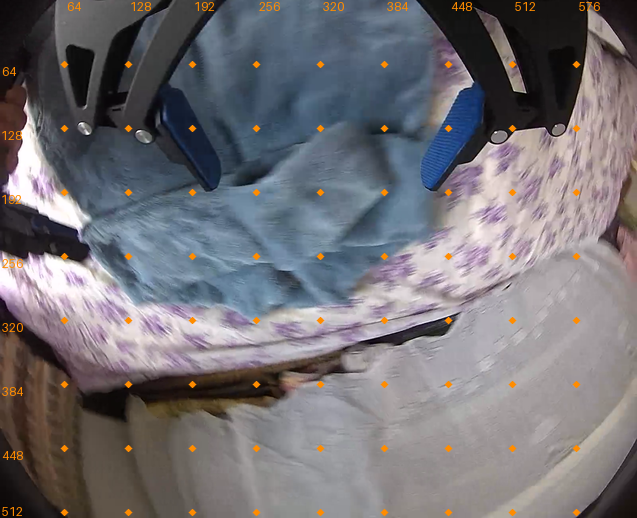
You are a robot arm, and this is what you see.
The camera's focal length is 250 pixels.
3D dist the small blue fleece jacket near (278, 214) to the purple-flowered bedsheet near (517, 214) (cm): 37.4
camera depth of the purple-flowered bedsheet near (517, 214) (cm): 30.3
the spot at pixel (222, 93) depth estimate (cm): 12.8
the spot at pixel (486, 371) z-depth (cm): 44.3
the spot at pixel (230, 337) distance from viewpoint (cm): 35.5
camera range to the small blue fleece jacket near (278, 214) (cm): 20.0
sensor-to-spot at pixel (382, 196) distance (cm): 21.8
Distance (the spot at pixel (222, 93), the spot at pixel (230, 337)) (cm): 33.6
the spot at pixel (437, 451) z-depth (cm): 36.5
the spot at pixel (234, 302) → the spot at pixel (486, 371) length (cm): 57.1
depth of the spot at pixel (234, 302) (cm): 31.1
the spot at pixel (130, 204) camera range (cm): 16.6
